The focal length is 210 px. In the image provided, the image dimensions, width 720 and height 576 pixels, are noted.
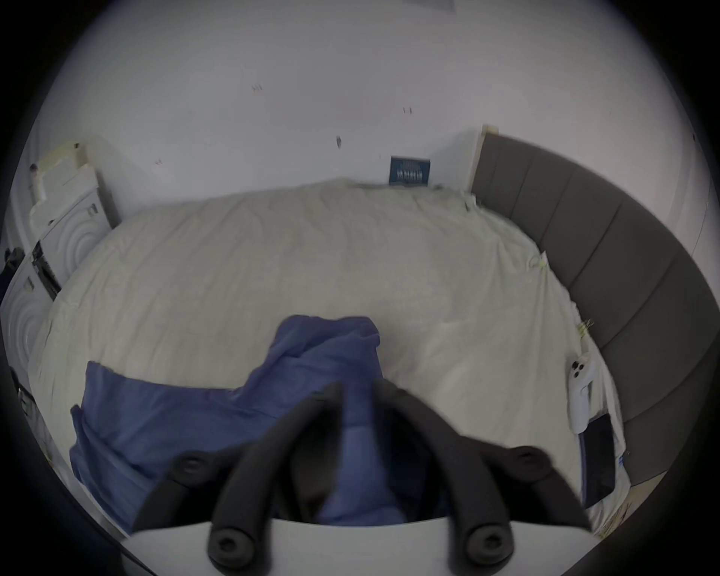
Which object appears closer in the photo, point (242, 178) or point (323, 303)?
point (323, 303)

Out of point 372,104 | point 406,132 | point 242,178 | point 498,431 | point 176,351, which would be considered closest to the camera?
point 498,431

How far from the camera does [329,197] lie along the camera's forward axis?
654mm

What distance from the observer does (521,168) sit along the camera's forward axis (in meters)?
0.45

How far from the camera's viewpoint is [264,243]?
1.491 ft

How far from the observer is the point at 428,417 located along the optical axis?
0.07 meters

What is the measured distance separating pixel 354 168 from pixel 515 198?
0.64 meters

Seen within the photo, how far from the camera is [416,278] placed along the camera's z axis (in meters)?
0.38

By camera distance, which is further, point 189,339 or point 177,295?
point 177,295

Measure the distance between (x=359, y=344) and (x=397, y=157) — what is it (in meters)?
0.84

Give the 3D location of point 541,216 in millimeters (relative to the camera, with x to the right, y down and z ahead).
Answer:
(468, -187, 399)

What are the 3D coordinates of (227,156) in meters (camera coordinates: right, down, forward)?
(-0.594, -0.594, 0.715)

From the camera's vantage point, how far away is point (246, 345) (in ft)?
0.91

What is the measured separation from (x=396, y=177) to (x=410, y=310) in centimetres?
74.0

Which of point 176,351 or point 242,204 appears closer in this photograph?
point 176,351

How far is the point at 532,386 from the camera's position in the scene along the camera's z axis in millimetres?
223

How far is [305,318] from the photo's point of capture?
28.5cm

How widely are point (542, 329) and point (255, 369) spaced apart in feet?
1.51

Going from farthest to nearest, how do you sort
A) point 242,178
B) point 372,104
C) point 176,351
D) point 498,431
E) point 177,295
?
point 242,178 > point 372,104 > point 177,295 > point 176,351 > point 498,431

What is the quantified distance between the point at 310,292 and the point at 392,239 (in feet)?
0.74

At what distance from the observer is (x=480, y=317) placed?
0.31 metres

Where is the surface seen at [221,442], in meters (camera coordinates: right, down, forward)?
(-0.166, 0.184, 0.174)

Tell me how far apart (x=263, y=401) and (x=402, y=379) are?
0.17 metres
